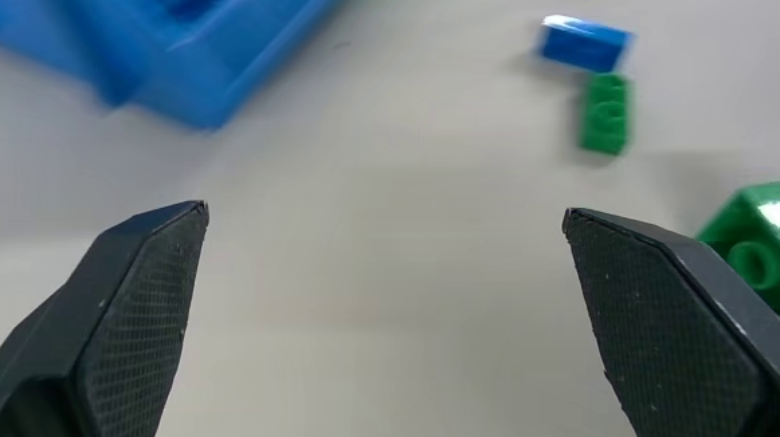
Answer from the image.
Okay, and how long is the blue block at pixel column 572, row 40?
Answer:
approx. 1.2 inches
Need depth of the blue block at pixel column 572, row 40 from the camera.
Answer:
approx. 8.4 inches
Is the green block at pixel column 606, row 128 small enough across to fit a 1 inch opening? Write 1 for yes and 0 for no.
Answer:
1
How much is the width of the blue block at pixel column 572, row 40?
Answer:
approx. 0.7 inches
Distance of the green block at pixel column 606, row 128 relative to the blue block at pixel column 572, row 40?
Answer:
approx. 1.8 inches
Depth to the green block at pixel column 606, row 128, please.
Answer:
approx. 7.4 inches
